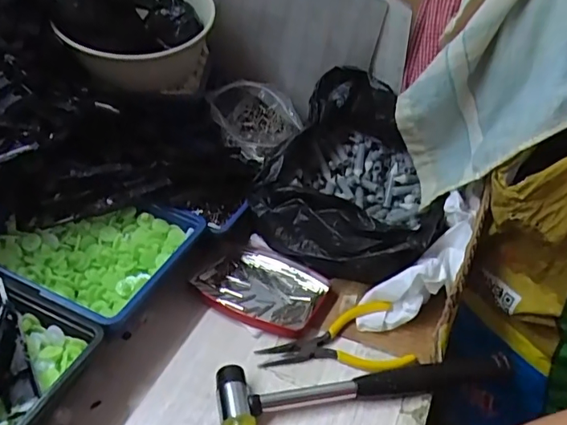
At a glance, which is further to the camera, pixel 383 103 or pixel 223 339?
pixel 383 103

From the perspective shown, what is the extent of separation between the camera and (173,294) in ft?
1.54

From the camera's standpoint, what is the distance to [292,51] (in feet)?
2.06

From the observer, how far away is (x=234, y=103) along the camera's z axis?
2.125ft

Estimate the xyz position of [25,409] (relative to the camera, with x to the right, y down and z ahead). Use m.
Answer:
(-0.171, 0.131, 0.344)

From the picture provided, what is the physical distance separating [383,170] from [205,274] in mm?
237

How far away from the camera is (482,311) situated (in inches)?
21.50

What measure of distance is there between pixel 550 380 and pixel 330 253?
0.27 metres

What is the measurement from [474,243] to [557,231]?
6.7cm

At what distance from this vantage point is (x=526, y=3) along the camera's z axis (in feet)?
1.34

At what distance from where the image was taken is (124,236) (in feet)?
1.57

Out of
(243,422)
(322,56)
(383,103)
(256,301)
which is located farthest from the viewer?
(322,56)

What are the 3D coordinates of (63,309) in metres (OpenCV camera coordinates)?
(-0.163, 0.072, 0.385)

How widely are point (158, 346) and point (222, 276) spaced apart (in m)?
0.09

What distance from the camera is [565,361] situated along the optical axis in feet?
1.62

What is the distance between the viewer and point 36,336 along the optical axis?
37.6 cm

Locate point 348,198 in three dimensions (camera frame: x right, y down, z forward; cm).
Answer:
(7.2, -1.5, 57.0)

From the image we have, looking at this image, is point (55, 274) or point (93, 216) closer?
point (55, 274)

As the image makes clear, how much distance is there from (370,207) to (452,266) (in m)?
0.12

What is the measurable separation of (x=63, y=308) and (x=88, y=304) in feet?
0.15

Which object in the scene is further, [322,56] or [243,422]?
[322,56]

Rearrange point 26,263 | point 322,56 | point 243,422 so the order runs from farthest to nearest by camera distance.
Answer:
1. point 322,56
2. point 26,263
3. point 243,422

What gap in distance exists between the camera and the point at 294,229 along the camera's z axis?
486 mm
